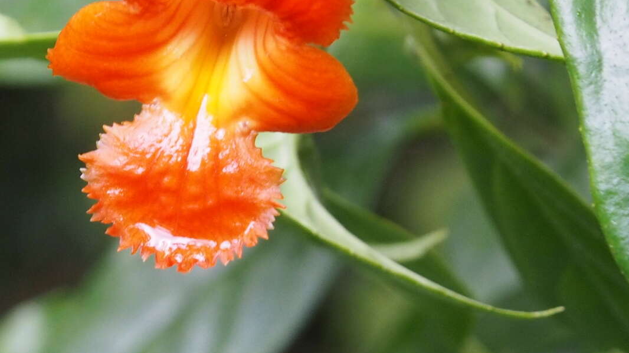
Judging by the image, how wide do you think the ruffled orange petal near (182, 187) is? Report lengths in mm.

20

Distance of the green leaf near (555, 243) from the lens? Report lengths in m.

0.219

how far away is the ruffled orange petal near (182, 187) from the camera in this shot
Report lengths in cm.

17.5

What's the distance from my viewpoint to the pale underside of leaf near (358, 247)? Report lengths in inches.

7.7

